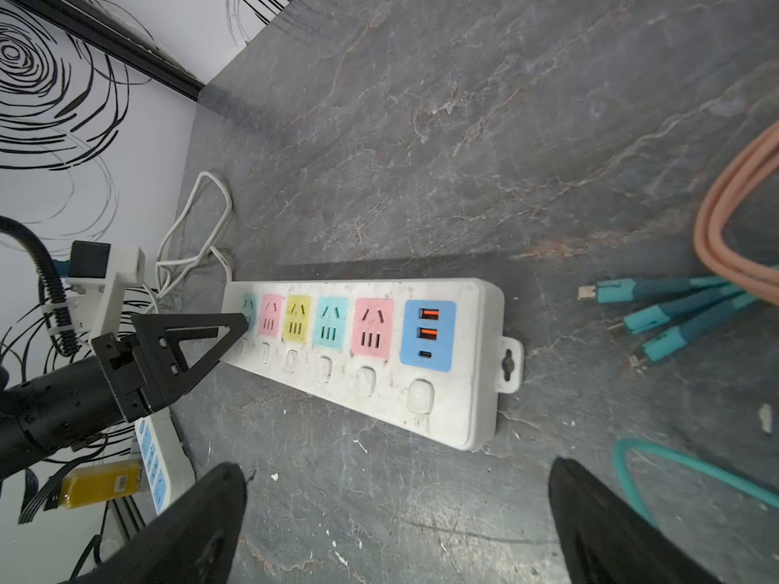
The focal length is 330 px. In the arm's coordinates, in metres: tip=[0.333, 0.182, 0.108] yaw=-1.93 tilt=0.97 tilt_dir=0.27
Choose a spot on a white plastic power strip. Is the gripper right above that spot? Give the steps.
White plastic power strip: at (401, 349)
Where the gripper would land: (517, 435)
Gap right in the image ≈ -0.051 m
Gap up in the image ≈ 0.041 m
Image right, in the arm's axes = (cos(yaw), sin(yaw)) = (cos(-1.93), sin(-1.93)) = (-0.352, -0.936)
Image up, in the arm's axes = (-sin(yaw), cos(yaw)) = (0.936, -0.352)
Move = gap right × image right + gap up × image up = -0.051 × (-0.352, -0.936) + 0.041 × (0.936, -0.352) = (0.056, 0.033) m
Goal = tip + move = (0.333, 0.182) + (0.056, 0.033) = (0.389, 0.215) m
Length of the move = √(0.056² + 0.033²) = 0.065 m
Lined up (within 0.02 m)? 0.065 ≥ 0.02, so no
